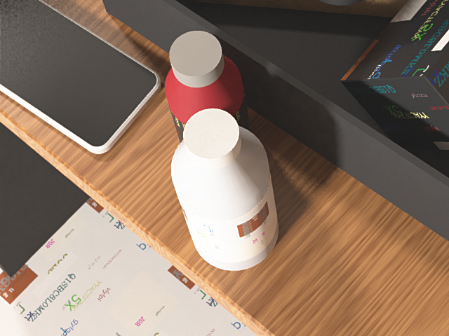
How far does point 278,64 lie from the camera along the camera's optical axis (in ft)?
2.660

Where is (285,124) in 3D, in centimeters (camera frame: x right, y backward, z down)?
(4.0, -78.2, -2.8)

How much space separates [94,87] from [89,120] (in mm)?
25

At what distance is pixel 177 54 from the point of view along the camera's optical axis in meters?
0.685

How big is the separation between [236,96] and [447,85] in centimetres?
12.2

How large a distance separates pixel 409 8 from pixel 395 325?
200mm

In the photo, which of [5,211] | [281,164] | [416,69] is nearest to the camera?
[416,69]

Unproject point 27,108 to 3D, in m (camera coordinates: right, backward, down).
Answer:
(-0.133, -0.816, -0.040)

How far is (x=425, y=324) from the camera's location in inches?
28.65

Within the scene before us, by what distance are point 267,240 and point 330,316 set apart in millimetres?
60

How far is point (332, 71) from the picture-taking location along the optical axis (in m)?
0.804

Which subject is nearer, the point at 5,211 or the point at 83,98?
the point at 83,98

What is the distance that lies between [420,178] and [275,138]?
12.3 centimetres

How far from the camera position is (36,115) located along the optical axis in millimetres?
817

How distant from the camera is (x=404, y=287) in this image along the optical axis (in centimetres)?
73.9

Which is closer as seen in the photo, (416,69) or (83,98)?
(416,69)

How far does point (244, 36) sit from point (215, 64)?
14.8cm

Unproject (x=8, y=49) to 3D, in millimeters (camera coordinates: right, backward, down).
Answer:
(-149, -832, -82)

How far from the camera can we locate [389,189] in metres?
0.748

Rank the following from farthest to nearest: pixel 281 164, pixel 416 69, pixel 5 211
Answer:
pixel 5 211, pixel 281 164, pixel 416 69

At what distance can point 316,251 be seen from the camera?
75.5 cm

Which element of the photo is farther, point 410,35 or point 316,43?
point 316,43

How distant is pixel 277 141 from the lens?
790 mm
